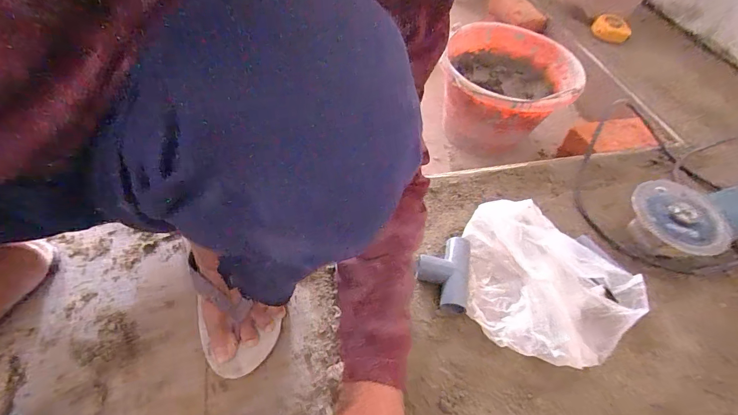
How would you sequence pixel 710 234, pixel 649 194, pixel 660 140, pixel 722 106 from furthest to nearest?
pixel 722 106
pixel 660 140
pixel 649 194
pixel 710 234

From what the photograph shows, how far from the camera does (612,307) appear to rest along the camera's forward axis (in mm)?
367

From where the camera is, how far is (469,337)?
368mm

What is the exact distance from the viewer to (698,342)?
410 millimetres

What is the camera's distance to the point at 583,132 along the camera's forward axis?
0.593m

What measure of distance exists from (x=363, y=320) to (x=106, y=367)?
33.7 cm

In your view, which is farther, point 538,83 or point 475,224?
point 538,83

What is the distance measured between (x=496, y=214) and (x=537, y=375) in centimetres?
16.9

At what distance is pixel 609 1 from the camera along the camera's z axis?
725 mm

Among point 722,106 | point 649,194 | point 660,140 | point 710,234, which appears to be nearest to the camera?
point 710,234

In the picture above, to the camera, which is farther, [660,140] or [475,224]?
[660,140]

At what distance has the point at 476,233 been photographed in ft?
1.418

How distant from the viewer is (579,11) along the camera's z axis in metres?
0.770

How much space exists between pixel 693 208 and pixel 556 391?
253 millimetres

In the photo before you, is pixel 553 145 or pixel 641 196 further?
pixel 553 145

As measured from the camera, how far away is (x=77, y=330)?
0.427 m

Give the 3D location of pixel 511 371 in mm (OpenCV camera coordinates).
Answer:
(142, 163, 356)

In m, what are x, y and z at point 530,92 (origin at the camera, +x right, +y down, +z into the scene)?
(0.290, -0.207, 0.645)

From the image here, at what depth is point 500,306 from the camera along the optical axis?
38.9 cm

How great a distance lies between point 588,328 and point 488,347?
0.106m

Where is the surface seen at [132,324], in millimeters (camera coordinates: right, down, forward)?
(-290, 144, 439)

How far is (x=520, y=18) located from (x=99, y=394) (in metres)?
1.084

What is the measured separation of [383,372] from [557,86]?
1.849ft
